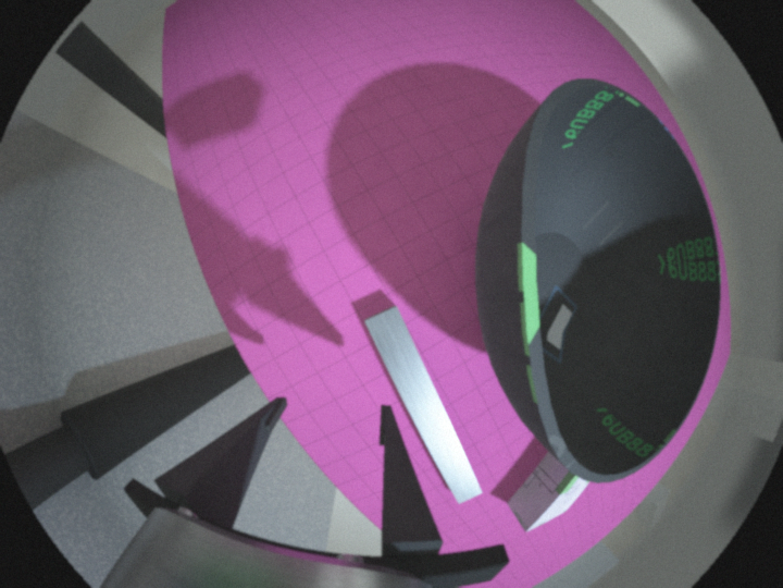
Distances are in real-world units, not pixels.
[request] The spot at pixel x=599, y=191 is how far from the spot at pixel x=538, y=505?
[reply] 0.209 m
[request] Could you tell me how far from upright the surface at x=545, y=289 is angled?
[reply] 90°
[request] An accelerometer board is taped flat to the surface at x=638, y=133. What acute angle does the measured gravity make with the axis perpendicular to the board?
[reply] 86°
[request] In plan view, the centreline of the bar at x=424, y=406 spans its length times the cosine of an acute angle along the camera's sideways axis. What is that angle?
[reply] 65°
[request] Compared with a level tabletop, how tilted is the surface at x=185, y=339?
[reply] 90°
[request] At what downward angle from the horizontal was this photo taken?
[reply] 86°
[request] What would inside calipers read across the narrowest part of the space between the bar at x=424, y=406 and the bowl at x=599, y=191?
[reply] 0.036 m
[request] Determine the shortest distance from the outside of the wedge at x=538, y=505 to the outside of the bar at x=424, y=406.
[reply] 0.043 m
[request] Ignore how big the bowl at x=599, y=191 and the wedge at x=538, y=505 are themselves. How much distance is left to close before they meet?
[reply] 0.039 m
